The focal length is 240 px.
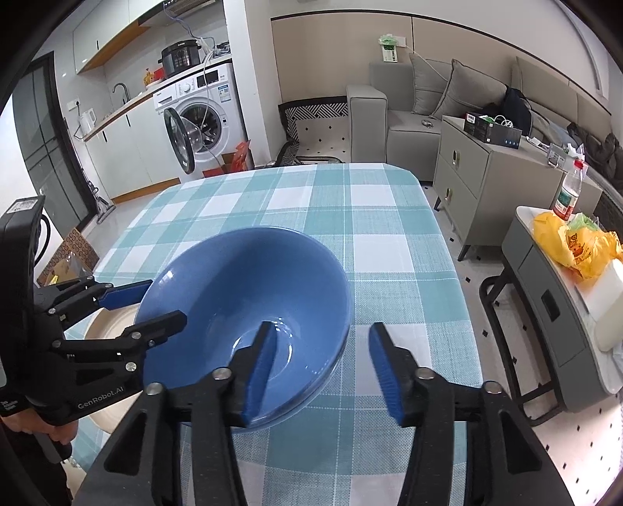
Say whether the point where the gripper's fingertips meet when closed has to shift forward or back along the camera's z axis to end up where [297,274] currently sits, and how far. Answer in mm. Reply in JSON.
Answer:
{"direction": "forward", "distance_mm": 74}

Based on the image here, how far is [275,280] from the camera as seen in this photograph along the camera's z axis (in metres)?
0.216

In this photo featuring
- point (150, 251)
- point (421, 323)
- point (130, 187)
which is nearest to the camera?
point (421, 323)

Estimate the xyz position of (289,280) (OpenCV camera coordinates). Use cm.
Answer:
(-2.9, 1.0, 20.9)

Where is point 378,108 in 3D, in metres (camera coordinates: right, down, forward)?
(0.267, -0.773, 0.938)

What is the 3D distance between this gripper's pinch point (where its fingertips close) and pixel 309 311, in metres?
0.068

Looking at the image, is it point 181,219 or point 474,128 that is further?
point 474,128

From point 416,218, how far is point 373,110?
911 mm

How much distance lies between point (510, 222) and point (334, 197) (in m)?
0.677

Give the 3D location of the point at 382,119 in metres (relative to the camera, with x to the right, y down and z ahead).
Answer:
(0.296, -0.737, 0.983)

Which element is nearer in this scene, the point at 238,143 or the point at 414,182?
the point at 414,182

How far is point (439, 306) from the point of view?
0.249 m

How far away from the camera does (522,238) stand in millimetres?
488

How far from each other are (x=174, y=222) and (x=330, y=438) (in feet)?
1.566

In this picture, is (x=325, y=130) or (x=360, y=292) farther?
(x=325, y=130)

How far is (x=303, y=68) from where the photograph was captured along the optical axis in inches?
52.79

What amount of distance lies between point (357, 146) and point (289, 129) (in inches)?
35.60

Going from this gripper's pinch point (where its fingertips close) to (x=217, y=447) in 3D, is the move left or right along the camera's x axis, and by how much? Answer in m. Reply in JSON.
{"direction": "left", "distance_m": 0.028}

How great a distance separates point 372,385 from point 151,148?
2124 mm

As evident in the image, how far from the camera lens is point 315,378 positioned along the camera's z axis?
0.378ft

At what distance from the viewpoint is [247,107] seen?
1160 millimetres

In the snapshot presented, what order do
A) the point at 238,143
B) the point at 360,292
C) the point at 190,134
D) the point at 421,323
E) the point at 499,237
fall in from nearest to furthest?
the point at 421,323
the point at 360,292
the point at 499,237
the point at 190,134
the point at 238,143

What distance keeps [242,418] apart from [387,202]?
0.394 m

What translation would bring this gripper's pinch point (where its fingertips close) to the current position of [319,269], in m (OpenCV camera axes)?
(-0.004, -0.036, 0.057)

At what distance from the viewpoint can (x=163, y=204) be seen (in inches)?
19.69

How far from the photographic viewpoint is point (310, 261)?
192mm

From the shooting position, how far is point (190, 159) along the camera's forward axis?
42.97 inches
